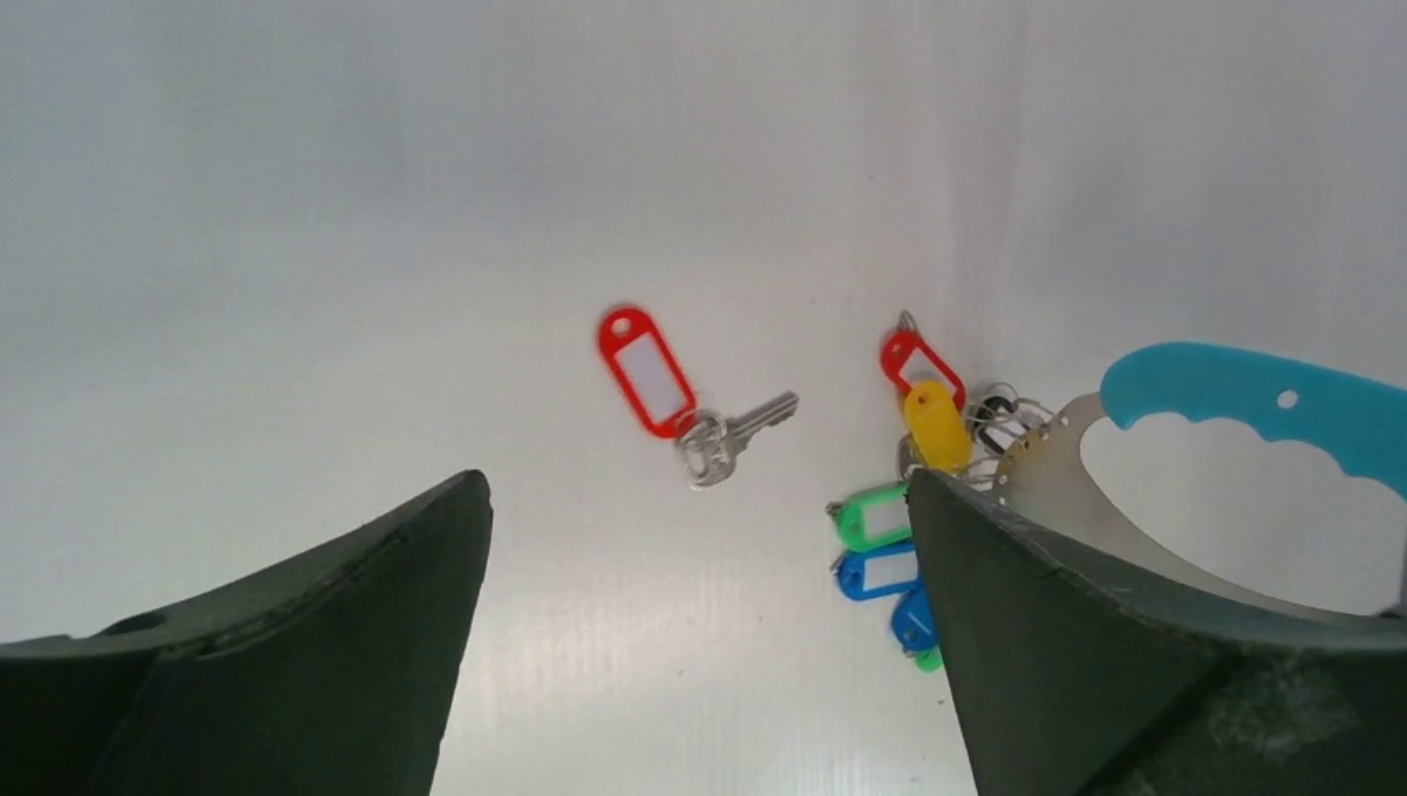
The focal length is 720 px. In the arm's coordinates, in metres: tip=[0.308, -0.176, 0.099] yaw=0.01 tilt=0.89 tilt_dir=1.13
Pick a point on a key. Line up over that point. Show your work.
Key: at (710, 446)
Where the gripper would land: (561, 428)
Offset right in the picture ≈ 0.055 m
Offset up in the picture ≈ -0.011 m
Picture right, in the arm's axes = (cos(yaw), sin(yaw)) = (cos(0.01), sin(0.01)) = (1.000, 0.010)
Picture up, in the arm's axes = (-sin(yaw), cos(yaw)) = (-0.010, 1.000)
Move = offset right · picture right + offset up · picture up = 0.055 · (1.000, 0.010) + (-0.011) · (-0.010, 1.000) = (0.055, -0.010) m
Target = tip + move = (0.308, -0.176) + (0.055, -0.010) = (0.363, -0.186) m
Distance to move = √(0.055² + (-0.010)²) = 0.056 m
Already lined up (within 0.02 m)? 0.056 ≥ 0.02, so no
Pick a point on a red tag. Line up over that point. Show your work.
Red tag: at (632, 344)
Where the gripper would land: (561, 428)
Offset right in the picture ≈ 0.025 m
Offset up in the picture ≈ 0.027 m
Picture right, in the arm's axes = (cos(yaw), sin(yaw)) = (cos(0.01), sin(0.01)) = (1.000, 0.010)
Picture up, in the arm's axes = (-sin(yaw), cos(yaw)) = (-0.010, 1.000)
Move = offset right · picture right + offset up · picture up = 0.025 · (1.000, 0.010) + 0.027 · (-0.010, 1.000) = (0.025, 0.027) m
Target = tip + move = (0.308, -0.176) + (0.025, 0.027) = (0.333, -0.149) m
Distance to move = √(0.025² + 0.027²) = 0.037 m
Already lined up (within 0.02 m)? 0.037 ≥ 0.02, so no
